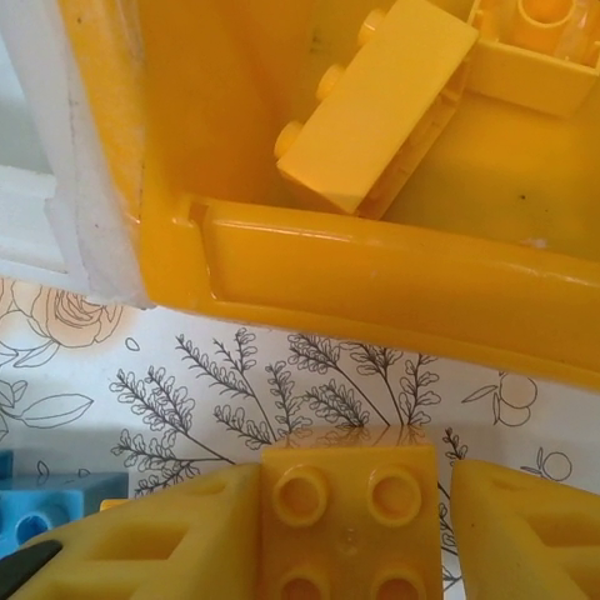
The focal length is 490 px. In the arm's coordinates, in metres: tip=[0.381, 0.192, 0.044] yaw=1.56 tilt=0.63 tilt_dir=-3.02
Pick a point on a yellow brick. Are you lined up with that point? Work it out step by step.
Yellow brick: at (348, 499)
Going straight down, the gripper lands at: (359, 485)
Error right in the image ≈ -0.002 m
Error up in the image ≈ 0.000 m
Image right, in the arm's axes = (cos(yaw), sin(yaw)) = (cos(1.56), sin(1.56)) = (0.011, 1.000)
Image up, in the arm's axes = (-sin(yaw), cos(yaw)) = (-1.000, 0.011)
Move = error right × image right + error up × image up = -0.002 × (0.011, 1.000) + 0.000 × (-1.000, 0.011) = (0.000, -0.002) m
Goal = tip + move = (0.381, 0.192) + (0.000, -0.002) = (0.381, 0.190) m
Length of the move = √(0.000² + (-0.002)²) = 0.002 m
Lined up (within 0.02 m)? 0.002 < 0.02, so yes
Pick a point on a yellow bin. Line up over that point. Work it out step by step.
Yellow bin: at (450, 290)
Going straight down, the gripper lands at: (359, 485)
Error right in the image ≈ 0.018 m
Error up in the image ≈ 0.035 m
Image right, in the arm's axes = (cos(yaw), sin(yaw)) = (cos(1.56), sin(1.56)) = (0.011, 1.000)
Image up, in the arm's axes = (-sin(yaw), cos(yaw)) = (-1.000, 0.011)
Move = error right × image right + error up × image up = 0.018 × (0.011, 1.000) + 0.035 × (-1.000, 0.011) = (-0.035, 0.018) m
Goal = tip + move = (0.381, 0.192) + (-0.035, 0.018) = (0.346, 0.210) m
Length of the move = √((-0.035)² + 0.018²) = 0.039 m
Lined up before the move (within 0.02 m)? 0.039 ≥ 0.02, so no
